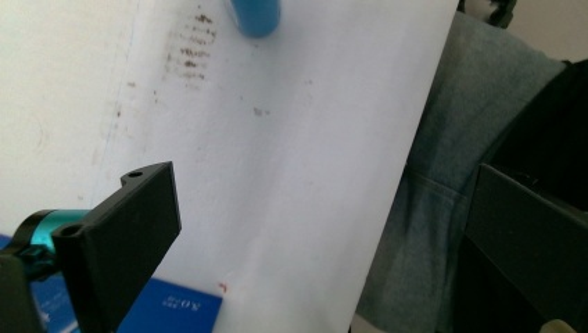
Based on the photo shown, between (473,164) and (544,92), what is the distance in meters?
0.118

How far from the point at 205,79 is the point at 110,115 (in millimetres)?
101

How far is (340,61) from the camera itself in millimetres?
301

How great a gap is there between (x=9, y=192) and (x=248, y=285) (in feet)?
0.840

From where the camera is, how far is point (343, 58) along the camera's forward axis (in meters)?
0.301

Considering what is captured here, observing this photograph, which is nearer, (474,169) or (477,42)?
(474,169)

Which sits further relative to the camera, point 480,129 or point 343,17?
point 480,129

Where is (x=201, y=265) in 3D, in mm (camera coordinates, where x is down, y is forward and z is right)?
(103, 313, -97)

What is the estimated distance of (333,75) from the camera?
0.303 meters

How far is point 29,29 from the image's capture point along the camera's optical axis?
284 mm

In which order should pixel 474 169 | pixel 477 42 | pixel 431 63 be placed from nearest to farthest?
pixel 431 63 < pixel 474 169 < pixel 477 42

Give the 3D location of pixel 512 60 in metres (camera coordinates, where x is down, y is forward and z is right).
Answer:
(-0.140, 0.393, 0.287)

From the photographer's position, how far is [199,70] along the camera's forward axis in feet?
0.969

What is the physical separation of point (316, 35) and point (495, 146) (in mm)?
257

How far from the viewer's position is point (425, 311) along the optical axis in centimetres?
38.7

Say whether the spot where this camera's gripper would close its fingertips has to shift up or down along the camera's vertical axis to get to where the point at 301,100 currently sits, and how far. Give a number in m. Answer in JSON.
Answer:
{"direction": "up", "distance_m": 0.074}

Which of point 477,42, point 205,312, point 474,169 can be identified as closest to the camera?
point 205,312

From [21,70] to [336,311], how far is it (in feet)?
1.307

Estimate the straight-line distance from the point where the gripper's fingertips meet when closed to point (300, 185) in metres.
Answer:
0.199

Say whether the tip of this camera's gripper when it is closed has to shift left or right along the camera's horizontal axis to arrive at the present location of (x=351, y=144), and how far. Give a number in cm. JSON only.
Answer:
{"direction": "right", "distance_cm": 4.9}

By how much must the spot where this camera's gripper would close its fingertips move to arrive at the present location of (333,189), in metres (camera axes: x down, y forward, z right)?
(0.016, 0.201, 0.031)

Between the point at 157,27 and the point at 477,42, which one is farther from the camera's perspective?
the point at 477,42

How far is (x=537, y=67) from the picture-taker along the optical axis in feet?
1.257

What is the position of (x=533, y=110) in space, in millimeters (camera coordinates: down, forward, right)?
(-67, 354, 284)

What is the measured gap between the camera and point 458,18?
1.306ft

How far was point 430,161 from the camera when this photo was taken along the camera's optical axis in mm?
391

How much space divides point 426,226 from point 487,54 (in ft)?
0.791
